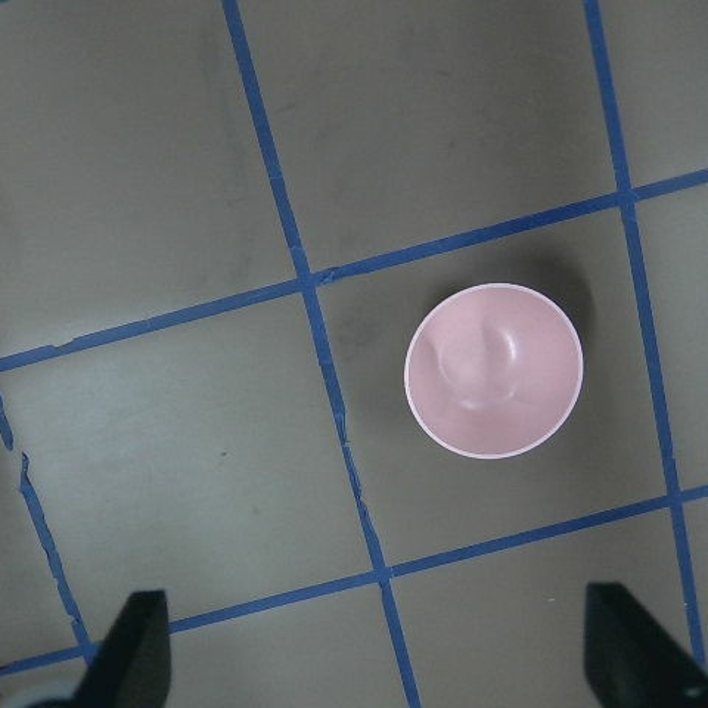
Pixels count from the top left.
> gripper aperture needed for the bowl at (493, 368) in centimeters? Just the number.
11.8
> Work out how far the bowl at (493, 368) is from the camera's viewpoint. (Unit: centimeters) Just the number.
50.8
